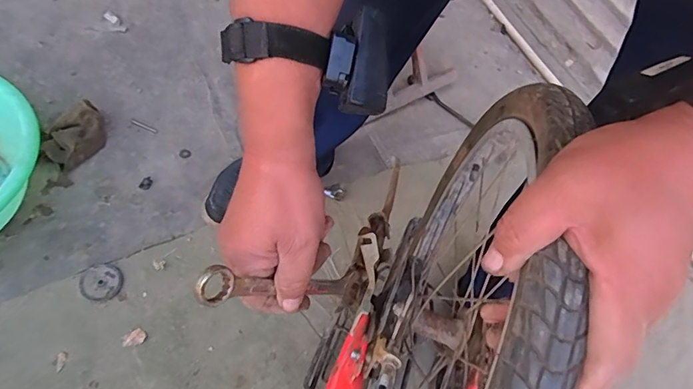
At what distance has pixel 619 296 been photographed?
0.678 ft

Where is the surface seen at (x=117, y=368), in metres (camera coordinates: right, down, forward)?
(-0.325, 0.247, 0.647)

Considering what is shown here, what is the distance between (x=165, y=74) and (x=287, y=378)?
25.49 inches

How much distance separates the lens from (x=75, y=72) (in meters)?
0.903

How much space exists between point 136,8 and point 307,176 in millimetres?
946

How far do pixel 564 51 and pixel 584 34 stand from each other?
0.252 feet

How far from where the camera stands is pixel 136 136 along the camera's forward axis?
2.800 feet

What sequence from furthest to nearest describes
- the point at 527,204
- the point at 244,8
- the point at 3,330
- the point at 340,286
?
the point at 3,330, the point at 340,286, the point at 244,8, the point at 527,204

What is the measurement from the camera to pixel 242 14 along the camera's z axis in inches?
11.09

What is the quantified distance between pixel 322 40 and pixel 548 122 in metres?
0.158

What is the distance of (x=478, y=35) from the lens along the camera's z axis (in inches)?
47.97

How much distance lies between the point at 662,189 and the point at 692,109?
0.046m

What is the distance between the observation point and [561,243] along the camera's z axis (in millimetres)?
230

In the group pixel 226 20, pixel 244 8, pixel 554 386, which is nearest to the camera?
pixel 554 386

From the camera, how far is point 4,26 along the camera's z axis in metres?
0.911

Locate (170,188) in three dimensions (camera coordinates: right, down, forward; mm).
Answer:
(-311, -11, 808)

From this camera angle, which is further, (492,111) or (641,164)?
(492,111)

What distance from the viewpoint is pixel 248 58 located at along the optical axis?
288 millimetres

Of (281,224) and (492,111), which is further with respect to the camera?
(492,111)

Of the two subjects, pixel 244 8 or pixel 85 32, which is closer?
pixel 244 8

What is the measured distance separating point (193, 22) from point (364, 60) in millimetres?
886

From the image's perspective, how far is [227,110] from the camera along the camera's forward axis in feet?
3.027

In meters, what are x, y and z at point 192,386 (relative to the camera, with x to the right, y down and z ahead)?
(-0.220, 0.276, 0.654)
